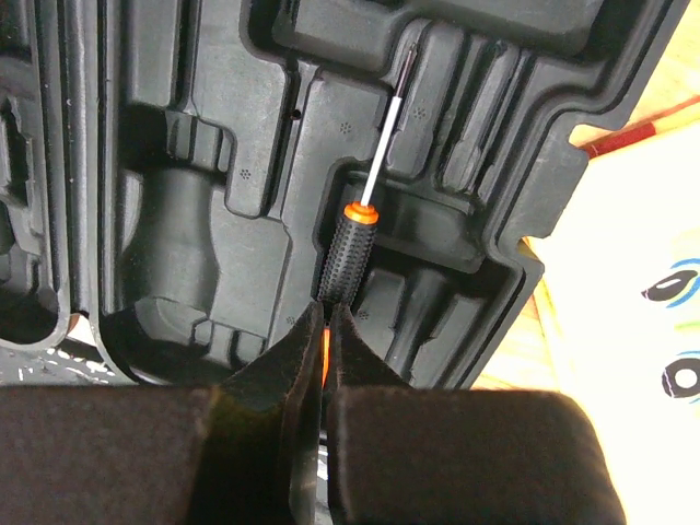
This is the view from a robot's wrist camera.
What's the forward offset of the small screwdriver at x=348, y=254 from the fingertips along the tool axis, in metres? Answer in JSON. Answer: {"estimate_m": 0.009}
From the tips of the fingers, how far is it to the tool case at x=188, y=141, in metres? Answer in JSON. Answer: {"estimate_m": 0.081}
